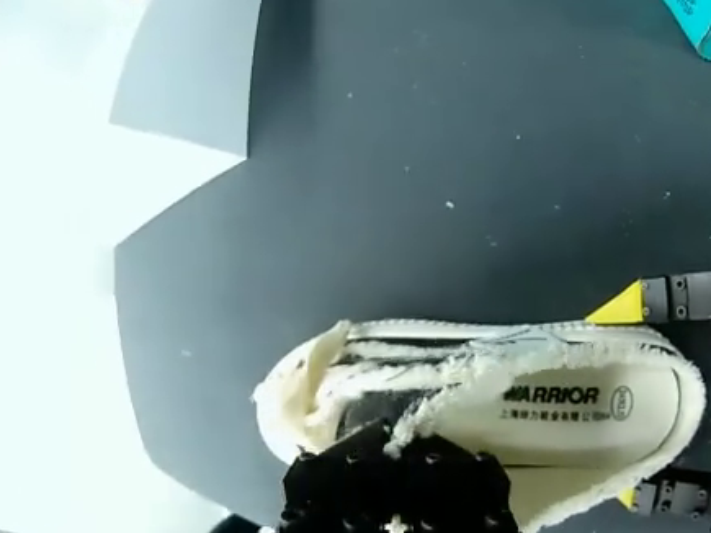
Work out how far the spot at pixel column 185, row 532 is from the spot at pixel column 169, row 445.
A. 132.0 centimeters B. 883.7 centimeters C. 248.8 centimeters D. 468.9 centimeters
A

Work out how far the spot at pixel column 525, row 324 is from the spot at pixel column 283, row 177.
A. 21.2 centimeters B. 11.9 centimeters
A

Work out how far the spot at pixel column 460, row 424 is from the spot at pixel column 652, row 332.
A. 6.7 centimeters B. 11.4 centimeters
B

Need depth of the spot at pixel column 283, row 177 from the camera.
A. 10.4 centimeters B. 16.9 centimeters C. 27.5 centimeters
C

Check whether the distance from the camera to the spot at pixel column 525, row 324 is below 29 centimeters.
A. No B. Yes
B

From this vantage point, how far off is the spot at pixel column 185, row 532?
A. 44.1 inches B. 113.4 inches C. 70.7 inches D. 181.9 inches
A

